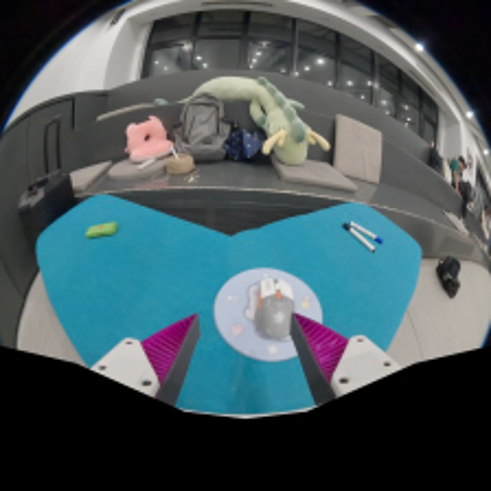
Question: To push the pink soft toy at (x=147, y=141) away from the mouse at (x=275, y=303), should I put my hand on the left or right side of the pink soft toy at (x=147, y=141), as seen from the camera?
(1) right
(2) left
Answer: (1)

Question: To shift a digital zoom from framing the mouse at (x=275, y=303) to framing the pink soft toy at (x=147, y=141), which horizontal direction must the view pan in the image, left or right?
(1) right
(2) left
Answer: (2)

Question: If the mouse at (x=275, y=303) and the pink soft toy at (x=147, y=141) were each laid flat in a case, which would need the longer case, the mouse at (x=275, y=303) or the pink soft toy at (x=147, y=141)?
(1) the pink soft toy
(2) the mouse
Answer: (1)

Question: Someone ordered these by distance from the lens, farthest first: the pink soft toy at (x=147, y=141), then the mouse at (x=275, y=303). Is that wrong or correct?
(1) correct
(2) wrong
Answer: (1)

